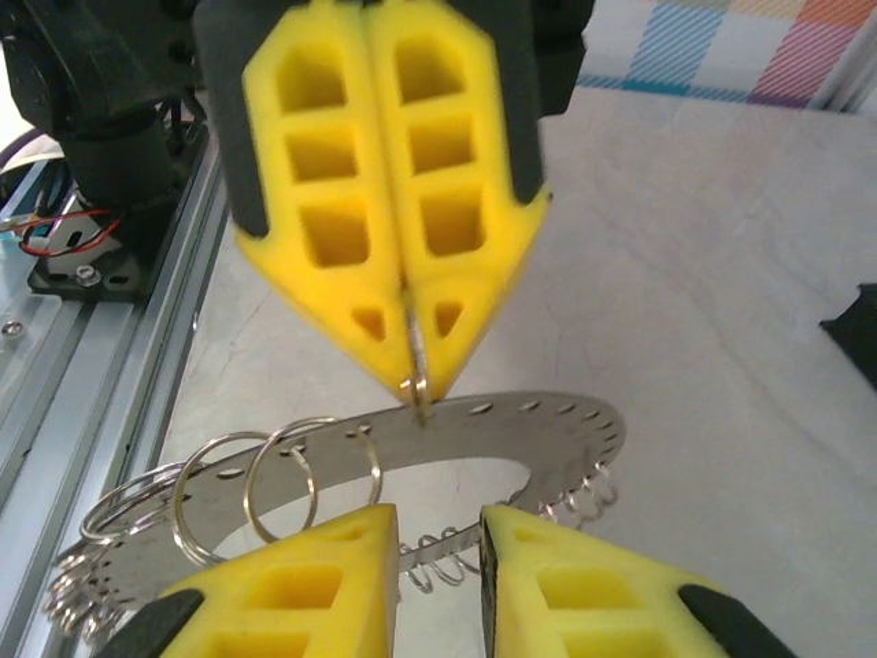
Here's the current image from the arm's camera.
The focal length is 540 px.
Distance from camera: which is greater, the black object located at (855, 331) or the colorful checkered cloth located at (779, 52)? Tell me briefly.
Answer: The farther one is the colorful checkered cloth.
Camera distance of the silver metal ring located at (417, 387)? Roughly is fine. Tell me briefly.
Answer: Somewhere near 9 centimetres.
